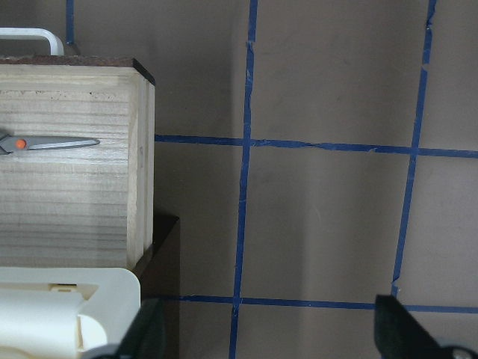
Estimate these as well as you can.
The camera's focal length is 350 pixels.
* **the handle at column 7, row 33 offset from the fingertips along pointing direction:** 192 millimetres
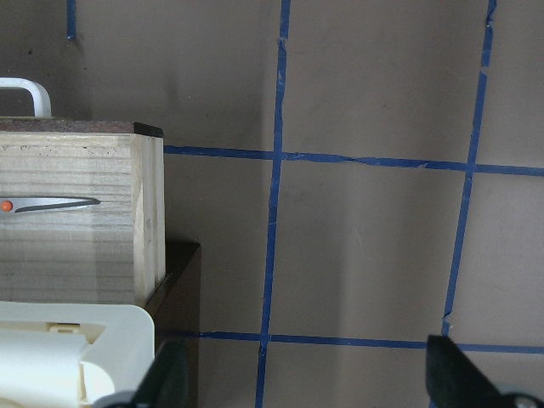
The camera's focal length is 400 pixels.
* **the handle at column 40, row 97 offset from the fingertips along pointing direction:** 213 millimetres
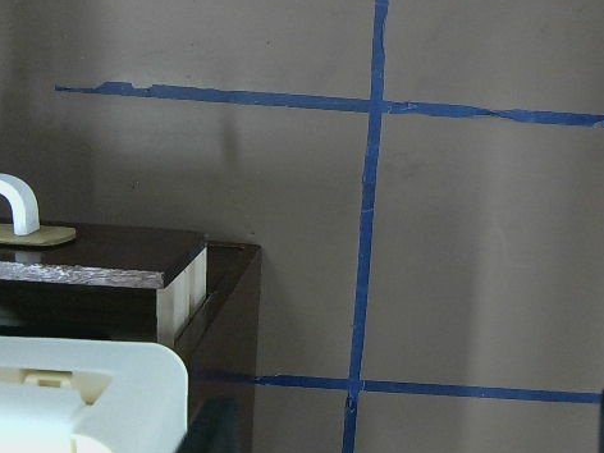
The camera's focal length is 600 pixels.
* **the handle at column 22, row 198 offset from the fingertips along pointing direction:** 200 millimetres
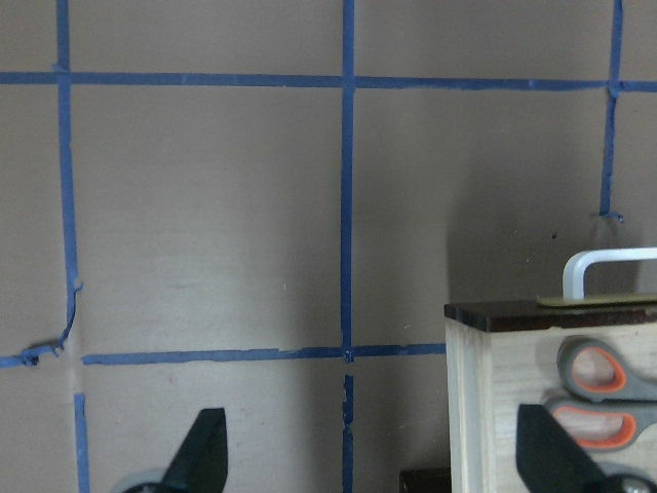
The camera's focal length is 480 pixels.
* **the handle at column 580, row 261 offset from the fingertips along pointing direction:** 155 millimetres
